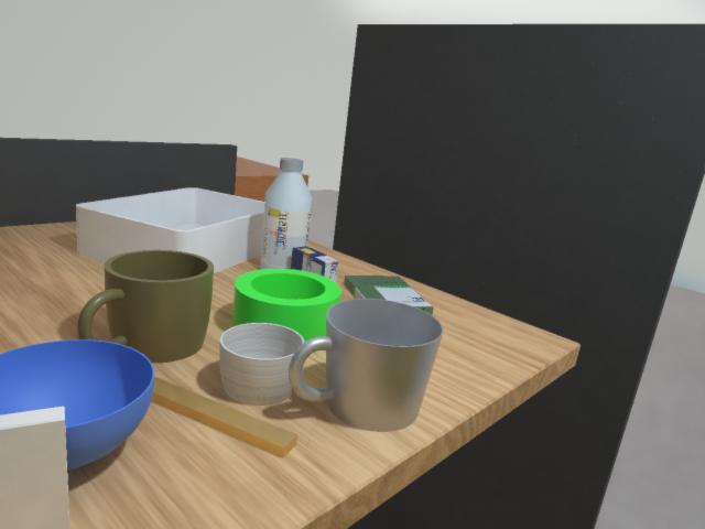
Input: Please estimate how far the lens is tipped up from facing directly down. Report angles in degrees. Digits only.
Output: 73
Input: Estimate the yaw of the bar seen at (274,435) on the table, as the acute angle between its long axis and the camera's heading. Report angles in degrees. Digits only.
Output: 67
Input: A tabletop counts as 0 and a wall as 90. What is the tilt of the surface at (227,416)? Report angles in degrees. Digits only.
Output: 1
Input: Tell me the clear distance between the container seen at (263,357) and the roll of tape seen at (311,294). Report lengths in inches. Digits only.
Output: 1.2
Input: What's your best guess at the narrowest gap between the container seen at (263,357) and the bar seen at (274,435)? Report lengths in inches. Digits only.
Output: 0.7
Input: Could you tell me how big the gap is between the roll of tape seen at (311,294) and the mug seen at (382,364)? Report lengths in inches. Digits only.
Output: 2.3
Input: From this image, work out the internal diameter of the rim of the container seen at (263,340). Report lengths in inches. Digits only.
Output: 2.5
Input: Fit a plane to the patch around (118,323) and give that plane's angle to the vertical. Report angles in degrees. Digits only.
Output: 5
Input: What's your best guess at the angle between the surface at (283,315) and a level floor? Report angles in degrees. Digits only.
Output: 90
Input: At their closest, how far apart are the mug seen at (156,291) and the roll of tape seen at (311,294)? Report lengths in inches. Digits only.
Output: 1.0
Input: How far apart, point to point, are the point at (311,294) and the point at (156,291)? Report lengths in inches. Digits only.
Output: 7.3
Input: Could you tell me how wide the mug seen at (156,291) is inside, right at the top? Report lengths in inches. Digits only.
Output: 3.2
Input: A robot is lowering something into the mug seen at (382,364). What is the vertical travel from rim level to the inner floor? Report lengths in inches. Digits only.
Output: 2.7
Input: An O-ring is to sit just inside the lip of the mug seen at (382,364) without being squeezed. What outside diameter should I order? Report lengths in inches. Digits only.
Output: 3.5
